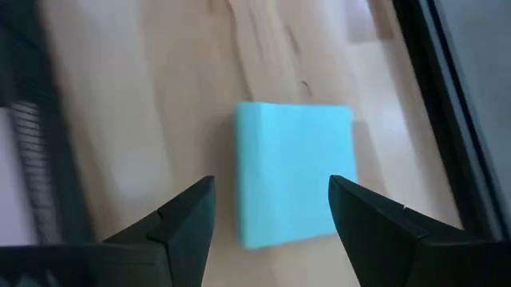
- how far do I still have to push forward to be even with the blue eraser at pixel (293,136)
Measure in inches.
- 1.5 in
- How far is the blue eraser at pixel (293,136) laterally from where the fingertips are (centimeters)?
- right: 1.1 cm
